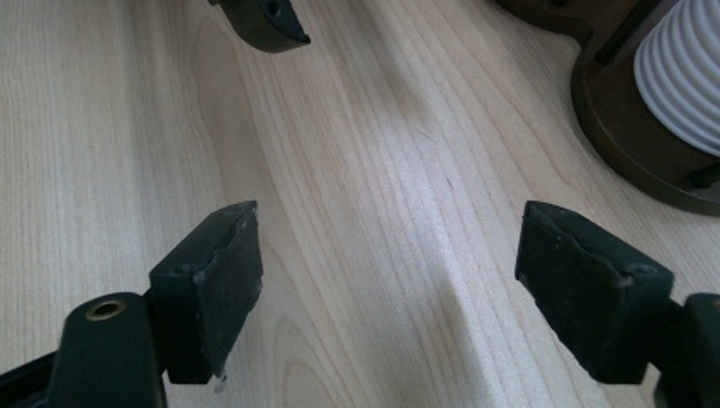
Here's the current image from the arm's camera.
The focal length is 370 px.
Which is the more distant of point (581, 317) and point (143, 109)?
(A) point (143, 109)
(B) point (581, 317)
A
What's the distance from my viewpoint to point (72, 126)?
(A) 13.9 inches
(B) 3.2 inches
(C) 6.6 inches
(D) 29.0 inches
C
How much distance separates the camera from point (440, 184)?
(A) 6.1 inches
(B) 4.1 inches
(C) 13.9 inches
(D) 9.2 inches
A
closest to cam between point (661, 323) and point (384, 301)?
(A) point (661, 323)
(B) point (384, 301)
A
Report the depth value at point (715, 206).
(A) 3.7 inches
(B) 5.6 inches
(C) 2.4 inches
B
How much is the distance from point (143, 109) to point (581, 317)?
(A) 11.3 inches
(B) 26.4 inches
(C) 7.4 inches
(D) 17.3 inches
C
